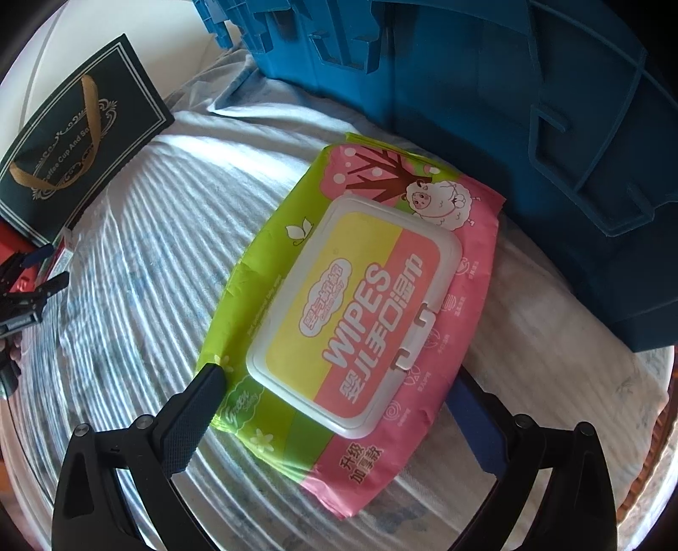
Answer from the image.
- depth of point (207, 209) (inches): 6.8
- further back: point (329, 299) or point (430, 107): point (430, 107)
- the blue crate located at (508, 106) depth value (inches): 3.1
- point (494, 93) camera distance (inches): 3.1
- camera range to point (445, 227) (inches): 4.1
- point (329, 299)–the blue crate located at (508, 106) distance (inches): 4.8
- point (354, 510) distance to camera (inches): 3.2
